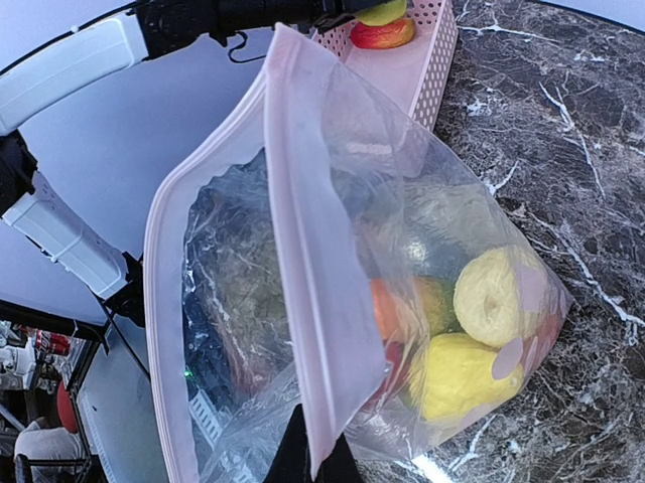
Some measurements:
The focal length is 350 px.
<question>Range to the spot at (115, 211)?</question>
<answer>Looking through the camera, the spot at (115, 211) is about 60.1 cm away.</answer>
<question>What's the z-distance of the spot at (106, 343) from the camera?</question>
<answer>Measured from the camera, the spot at (106, 343) is 67.8 cm away.</answer>
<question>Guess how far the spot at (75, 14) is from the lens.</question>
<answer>The spot at (75, 14) appears at a camera distance of 37.6 cm.</answer>
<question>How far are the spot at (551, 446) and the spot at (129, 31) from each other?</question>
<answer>The spot at (129, 31) lies at a distance from the spot at (551, 446) of about 54.3 cm.</answer>
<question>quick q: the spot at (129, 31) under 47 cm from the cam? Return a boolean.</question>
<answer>true</answer>
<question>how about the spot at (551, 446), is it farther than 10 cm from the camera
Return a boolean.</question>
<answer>true</answer>
